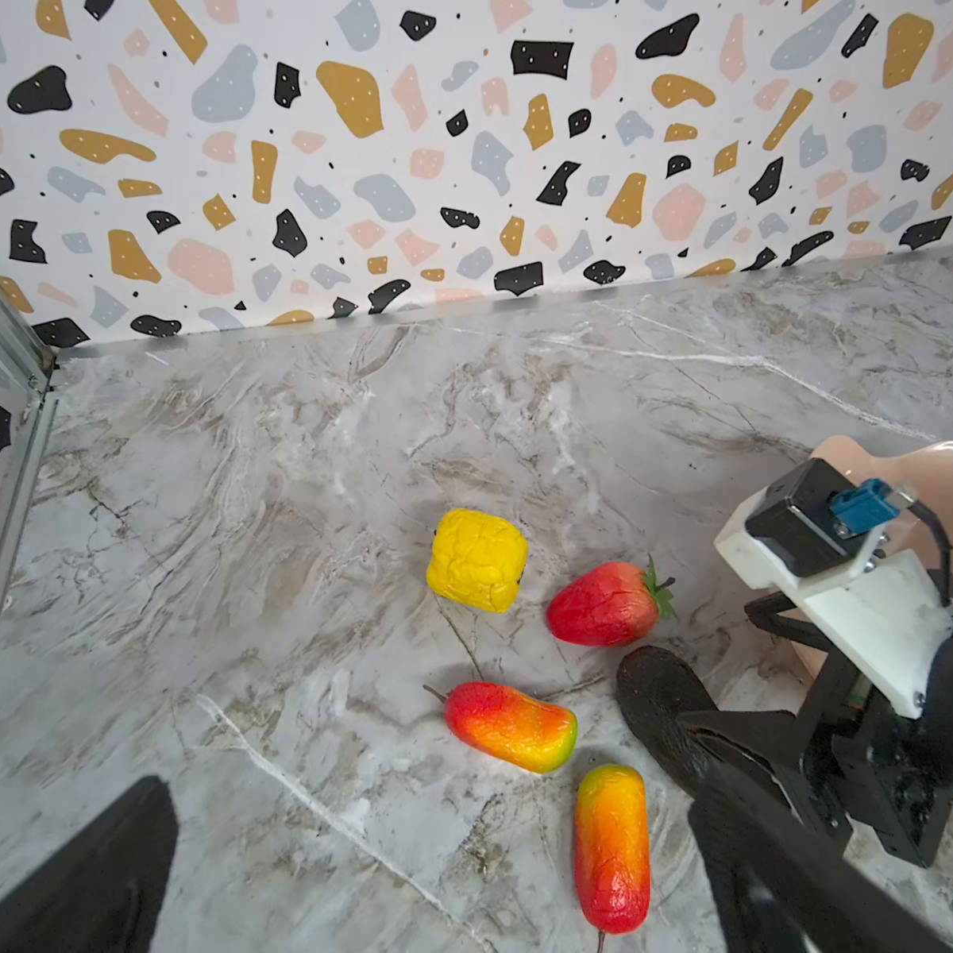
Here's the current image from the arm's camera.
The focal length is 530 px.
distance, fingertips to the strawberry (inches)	11.5
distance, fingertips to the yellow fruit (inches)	10.4
